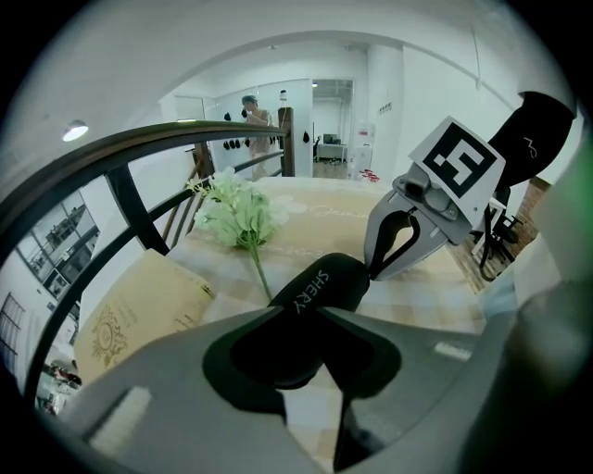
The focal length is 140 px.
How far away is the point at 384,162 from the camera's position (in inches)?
63.98

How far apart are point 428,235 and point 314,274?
5.25 inches

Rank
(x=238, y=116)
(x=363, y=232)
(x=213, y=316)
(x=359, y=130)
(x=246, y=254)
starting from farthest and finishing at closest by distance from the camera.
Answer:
1. (x=238, y=116)
2. (x=359, y=130)
3. (x=363, y=232)
4. (x=246, y=254)
5. (x=213, y=316)

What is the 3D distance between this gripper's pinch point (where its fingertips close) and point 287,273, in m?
0.096

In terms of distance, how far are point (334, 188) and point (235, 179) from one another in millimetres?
382

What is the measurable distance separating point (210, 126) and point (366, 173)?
2147 millimetres

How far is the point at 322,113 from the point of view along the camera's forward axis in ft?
12.245

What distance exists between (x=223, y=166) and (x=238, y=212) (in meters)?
4.358

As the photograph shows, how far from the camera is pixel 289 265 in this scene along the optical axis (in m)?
0.216

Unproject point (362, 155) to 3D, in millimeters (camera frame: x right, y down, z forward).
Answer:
(1162, -1533, 2186)

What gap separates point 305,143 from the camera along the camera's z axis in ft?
9.801

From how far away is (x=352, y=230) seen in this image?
0.285m

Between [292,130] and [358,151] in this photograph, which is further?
[358,151]

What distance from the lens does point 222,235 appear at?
0.215 meters

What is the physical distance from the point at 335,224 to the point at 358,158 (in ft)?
8.716

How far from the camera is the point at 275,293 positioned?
17.7 cm

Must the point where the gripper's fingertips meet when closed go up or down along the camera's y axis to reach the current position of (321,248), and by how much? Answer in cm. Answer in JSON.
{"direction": "up", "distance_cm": 3.7}

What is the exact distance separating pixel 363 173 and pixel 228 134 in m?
2.081

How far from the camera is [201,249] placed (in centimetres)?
24.5

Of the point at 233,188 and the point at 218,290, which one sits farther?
the point at 233,188

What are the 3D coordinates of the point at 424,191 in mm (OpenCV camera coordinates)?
(129, -49, 110)

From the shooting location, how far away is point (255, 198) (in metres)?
0.210

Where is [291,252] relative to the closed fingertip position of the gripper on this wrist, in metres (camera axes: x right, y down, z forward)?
(-0.020, -0.031, 0.128)

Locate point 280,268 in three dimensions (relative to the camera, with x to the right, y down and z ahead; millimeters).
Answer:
(-28, 45, 210)

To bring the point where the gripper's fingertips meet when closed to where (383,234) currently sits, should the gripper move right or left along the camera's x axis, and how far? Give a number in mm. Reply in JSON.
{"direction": "right", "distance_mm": 102}

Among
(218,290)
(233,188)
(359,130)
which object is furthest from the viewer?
(359,130)

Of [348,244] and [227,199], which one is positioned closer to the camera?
[227,199]
